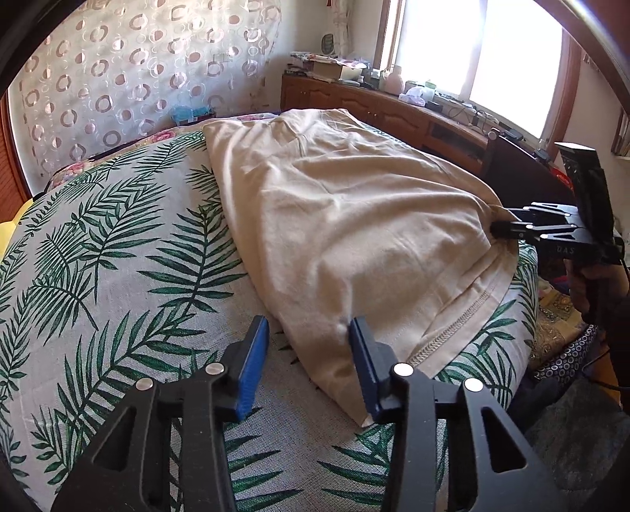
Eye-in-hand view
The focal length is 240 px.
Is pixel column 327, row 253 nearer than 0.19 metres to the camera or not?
Yes.
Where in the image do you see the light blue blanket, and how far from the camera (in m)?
Not in frame.
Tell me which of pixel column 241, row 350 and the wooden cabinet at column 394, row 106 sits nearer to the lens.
Pixel column 241, row 350.
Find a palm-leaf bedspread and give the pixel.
column 118, row 276
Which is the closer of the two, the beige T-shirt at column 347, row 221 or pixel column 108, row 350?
Pixel column 108, row 350.
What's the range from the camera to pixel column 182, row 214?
0.18 metres.
